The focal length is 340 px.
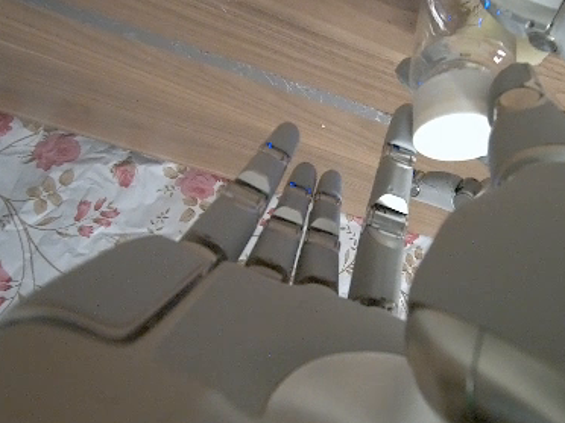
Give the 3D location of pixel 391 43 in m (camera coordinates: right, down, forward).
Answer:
(0.093, -0.133, 0.275)

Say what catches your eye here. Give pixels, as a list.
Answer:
- clear medicine bottle (456, 37)
- white cap (450, 122)

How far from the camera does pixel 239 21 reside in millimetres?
309

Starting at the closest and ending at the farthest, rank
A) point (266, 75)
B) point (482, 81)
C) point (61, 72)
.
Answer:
point (482, 81)
point (266, 75)
point (61, 72)

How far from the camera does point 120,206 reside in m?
0.580

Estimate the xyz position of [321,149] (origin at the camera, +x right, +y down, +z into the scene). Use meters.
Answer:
(0.054, -0.076, 0.446)

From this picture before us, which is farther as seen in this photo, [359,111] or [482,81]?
[359,111]

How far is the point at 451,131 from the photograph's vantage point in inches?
5.24

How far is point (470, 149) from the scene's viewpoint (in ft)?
0.457

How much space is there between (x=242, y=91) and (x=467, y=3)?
282 millimetres

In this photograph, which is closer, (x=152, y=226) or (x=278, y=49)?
(x=278, y=49)

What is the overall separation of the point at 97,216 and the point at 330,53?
0.433m

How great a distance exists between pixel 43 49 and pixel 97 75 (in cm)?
5.1

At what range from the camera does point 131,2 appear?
0.328 metres

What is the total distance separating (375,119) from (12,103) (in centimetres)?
50.9

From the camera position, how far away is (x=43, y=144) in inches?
23.25

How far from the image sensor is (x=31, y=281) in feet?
1.765

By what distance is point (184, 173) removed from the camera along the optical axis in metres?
0.606
